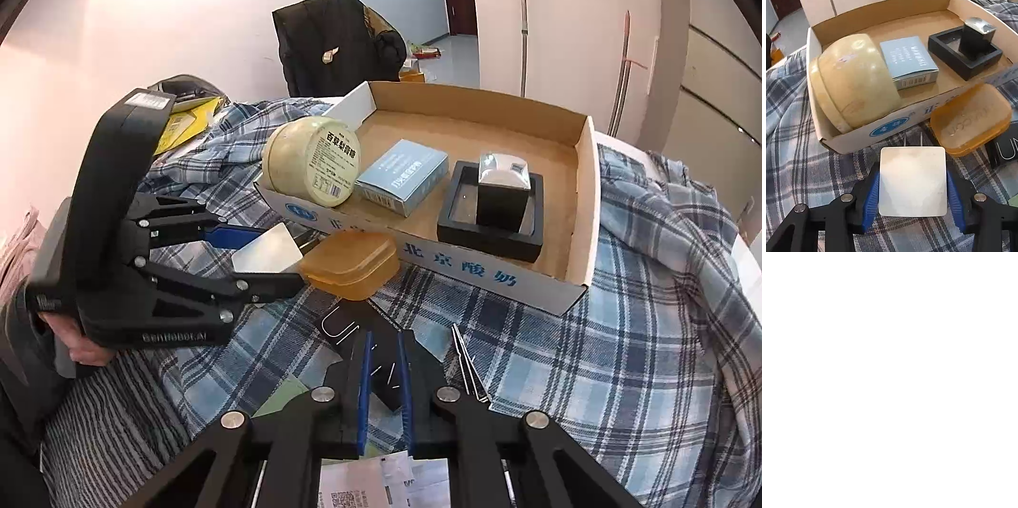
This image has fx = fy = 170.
point-to-point distance the surface at x=789, y=106–the blue plaid cloth at x=780, y=146 ... 4.6 centimeters
sensor-to-blue plaid cloth at x=780, y=146 distance ... 14.9 centimeters
the surface at x=929, y=205 observed depth ... 9.4 centimeters
the surface at x=905, y=134 camera depth ... 14.0 centimeters
the surface at x=922, y=92-the surface at x=871, y=210 closer to camera ... The surface at x=871, y=210
lens-to-surface at x=922, y=51 distance ... 15.7 centimeters
the surface at x=789, y=106 distance from viewpoint ... 16.5 centimeters
the surface at x=905, y=134 distance from the surface at x=969, y=66 ... 9.4 centimeters
